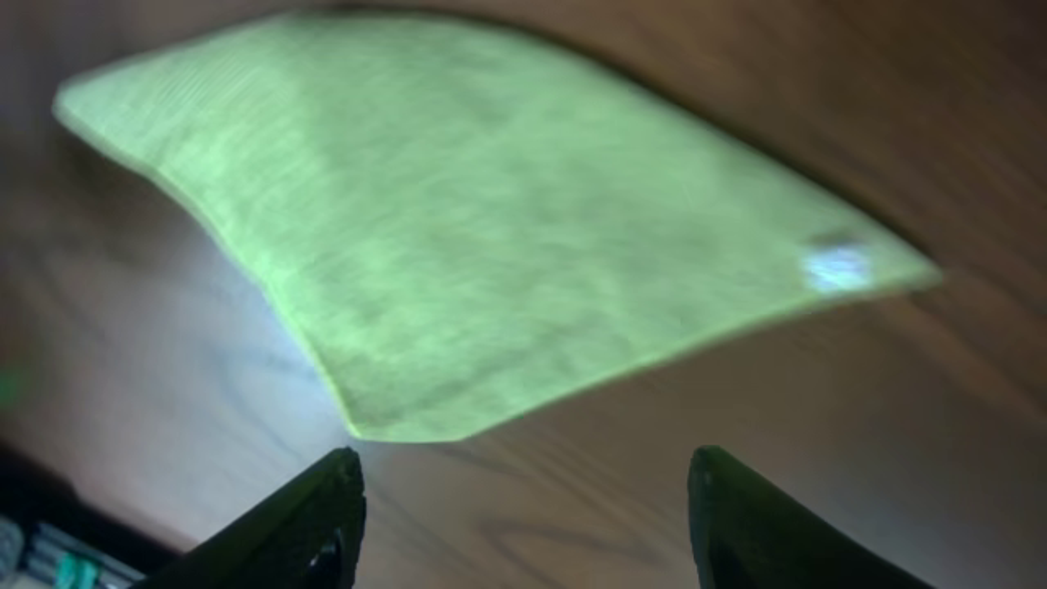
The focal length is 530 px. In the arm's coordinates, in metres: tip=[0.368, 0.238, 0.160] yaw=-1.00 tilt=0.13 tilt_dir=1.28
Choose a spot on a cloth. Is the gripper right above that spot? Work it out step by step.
Cloth: at (499, 228)
Spot straight below the gripper: (550, 248)
Offset right in the picture ≈ -0.025 m
Offset up in the picture ≈ 0.009 m
Picture right, in the arm's axes = (cos(yaw), sin(yaw)) = (cos(-1.00), sin(-1.00)) = (0.540, -0.841)
Picture up, in the arm's axes = (-sin(yaw), cos(yaw)) = (0.841, 0.540)
Move = offset right × picture right + offset up × picture up = -0.025 × (0.540, -0.841) + 0.009 × (0.841, 0.540) = (-0.006, 0.026) m
Target = tip + move = (0.368, 0.238) + (-0.006, 0.026) = (0.362, 0.264) m
Distance to move = √((-0.006)² + 0.026²) = 0.027 m
Lined up (within 0.02 m)? 0.027 ≥ 0.02, so no
